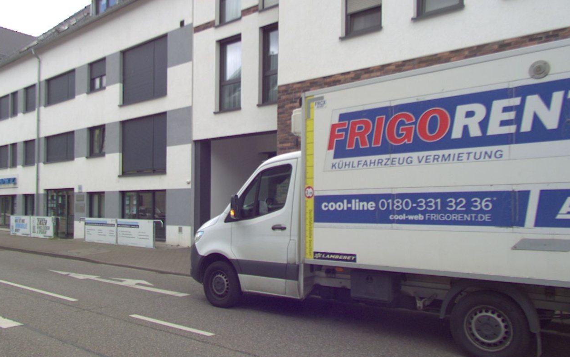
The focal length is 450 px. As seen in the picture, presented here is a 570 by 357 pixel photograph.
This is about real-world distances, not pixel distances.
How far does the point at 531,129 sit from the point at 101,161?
1694 cm

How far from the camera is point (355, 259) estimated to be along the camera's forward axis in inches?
209

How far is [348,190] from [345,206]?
194 mm

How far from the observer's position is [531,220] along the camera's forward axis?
14.4 feet

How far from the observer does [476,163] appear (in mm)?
4682

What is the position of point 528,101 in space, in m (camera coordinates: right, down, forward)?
(2.22, -0.68, 4.51)

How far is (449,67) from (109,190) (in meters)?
15.7

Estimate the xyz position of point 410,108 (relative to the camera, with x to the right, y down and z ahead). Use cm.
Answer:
(132, -72, 508)

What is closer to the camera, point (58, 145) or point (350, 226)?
point (350, 226)

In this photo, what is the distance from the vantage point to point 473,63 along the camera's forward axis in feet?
15.7

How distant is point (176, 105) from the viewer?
15624 mm

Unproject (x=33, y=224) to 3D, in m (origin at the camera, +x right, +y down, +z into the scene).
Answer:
(-11.25, 2.00, 19.00)

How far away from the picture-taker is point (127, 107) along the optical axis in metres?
17.3

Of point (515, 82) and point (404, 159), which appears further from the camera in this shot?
point (404, 159)

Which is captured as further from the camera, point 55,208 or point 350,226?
point 55,208

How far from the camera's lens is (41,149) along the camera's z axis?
21.4m

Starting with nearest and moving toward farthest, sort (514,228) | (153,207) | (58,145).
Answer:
(514,228) < (153,207) < (58,145)

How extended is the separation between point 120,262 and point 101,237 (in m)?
4.88

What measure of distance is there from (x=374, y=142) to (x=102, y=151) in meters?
16.1

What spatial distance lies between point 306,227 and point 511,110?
2622 millimetres

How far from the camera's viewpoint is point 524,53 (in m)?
4.55

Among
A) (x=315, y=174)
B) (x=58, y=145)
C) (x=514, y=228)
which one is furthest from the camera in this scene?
(x=58, y=145)

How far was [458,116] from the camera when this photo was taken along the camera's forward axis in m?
4.81
